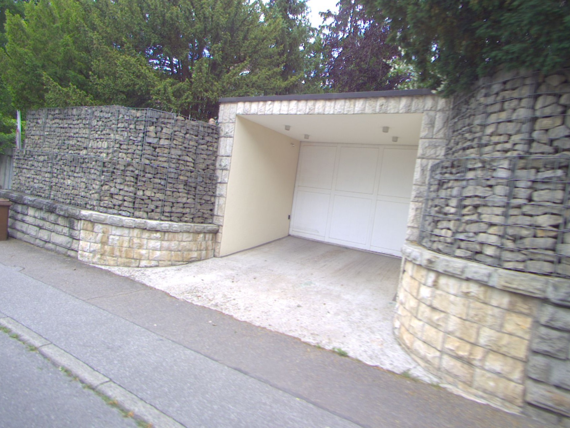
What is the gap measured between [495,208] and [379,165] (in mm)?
5077

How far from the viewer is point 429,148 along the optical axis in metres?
5.17

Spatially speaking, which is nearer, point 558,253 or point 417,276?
point 558,253

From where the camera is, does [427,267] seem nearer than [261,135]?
Yes

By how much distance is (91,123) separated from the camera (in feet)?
24.7

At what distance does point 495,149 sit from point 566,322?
1692 millimetres

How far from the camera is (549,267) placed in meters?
2.90

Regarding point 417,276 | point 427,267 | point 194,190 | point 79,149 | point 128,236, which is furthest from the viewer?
point 79,149

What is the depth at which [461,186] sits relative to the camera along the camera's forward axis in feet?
11.8

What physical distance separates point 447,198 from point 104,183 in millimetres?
6059

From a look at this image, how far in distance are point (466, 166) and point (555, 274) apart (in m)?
1.28

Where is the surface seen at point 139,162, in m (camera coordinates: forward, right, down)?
(6.84, -2.74, -0.93)

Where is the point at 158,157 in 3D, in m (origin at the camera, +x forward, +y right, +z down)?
(6.93, -2.42, -1.04)

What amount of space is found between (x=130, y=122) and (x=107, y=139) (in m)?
0.74

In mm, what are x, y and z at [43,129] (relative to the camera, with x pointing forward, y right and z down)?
(8699, -5703, -1916)

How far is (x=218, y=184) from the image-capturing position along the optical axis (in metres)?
7.60

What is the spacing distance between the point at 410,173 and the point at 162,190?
5290 mm

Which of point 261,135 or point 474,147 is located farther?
point 261,135

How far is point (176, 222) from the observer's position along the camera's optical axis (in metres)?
7.04

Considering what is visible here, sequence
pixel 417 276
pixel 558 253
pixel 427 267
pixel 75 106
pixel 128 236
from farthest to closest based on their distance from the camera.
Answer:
pixel 75 106
pixel 128 236
pixel 417 276
pixel 427 267
pixel 558 253

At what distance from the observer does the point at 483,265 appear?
3322 millimetres

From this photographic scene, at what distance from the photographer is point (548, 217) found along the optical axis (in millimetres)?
2951

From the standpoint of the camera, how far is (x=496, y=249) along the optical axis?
10.6 ft
